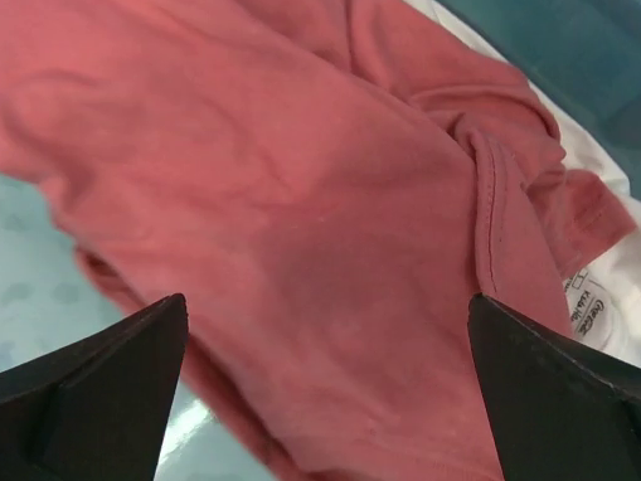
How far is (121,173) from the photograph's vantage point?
190mm

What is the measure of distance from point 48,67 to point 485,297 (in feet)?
0.56

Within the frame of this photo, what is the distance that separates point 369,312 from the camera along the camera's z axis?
18.5 cm

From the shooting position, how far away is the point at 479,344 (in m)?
0.14

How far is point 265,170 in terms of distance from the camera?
0.596ft

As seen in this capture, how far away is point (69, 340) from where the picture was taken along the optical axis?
256mm

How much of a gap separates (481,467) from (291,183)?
5.08 inches

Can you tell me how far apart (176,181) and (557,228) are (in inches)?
6.33

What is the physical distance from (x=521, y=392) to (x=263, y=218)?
110 millimetres

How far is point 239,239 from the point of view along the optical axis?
0.19 metres

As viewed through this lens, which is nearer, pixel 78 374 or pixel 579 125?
pixel 78 374

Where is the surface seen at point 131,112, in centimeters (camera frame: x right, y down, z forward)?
(-6.9, -4.7, 18.2)

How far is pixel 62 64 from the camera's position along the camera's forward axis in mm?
181

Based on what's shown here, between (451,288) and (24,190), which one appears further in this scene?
(24,190)

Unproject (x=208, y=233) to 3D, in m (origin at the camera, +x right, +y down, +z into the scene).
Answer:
(-0.043, -0.003, 0.190)

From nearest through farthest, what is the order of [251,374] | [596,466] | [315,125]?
[596,466], [315,125], [251,374]

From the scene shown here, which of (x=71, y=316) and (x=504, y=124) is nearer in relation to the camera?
(x=504, y=124)

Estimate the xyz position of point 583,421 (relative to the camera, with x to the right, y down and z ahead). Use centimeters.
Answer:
(4.4, 3.0, 8.1)

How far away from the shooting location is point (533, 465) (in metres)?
0.10

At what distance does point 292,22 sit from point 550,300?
5.55 inches

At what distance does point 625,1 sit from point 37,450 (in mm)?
205

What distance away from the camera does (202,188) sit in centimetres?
18.7

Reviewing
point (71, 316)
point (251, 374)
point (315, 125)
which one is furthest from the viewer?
point (71, 316)
